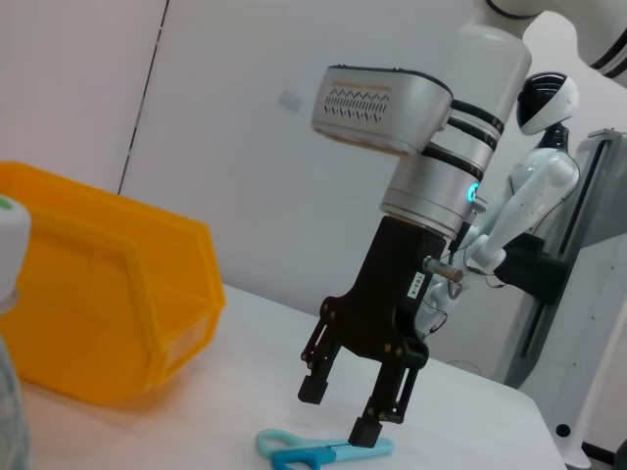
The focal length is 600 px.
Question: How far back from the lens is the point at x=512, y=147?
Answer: 221.1 centimetres

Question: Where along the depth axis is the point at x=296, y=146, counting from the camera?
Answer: 81.3 centimetres

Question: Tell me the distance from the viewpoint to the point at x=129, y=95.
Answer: 80.5 centimetres

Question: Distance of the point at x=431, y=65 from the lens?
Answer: 77.2 centimetres

